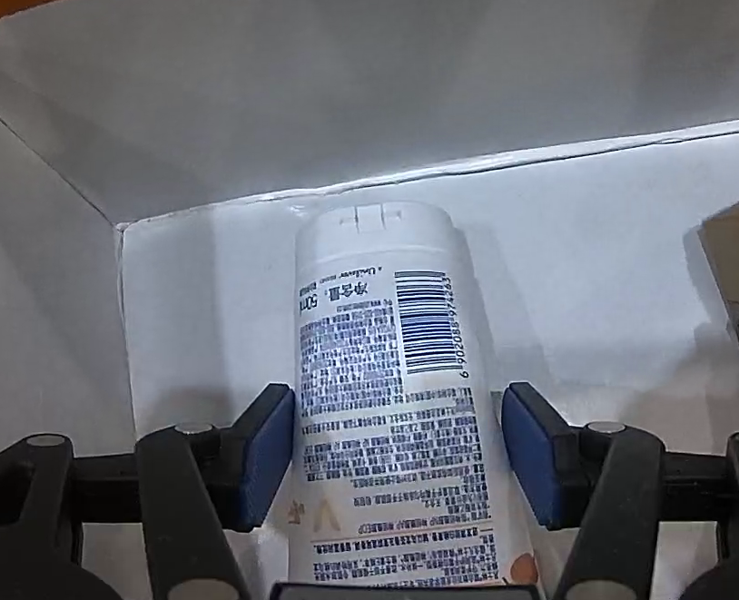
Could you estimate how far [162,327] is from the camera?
7.49 inches

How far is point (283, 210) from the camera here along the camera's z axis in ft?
0.646

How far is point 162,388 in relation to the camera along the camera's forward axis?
187 millimetres

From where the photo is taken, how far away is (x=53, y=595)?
0.062 meters

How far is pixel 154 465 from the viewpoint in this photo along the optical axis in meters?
0.091

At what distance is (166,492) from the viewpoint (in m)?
0.084

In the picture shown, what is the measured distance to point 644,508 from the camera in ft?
0.251

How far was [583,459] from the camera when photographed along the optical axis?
10.3 centimetres
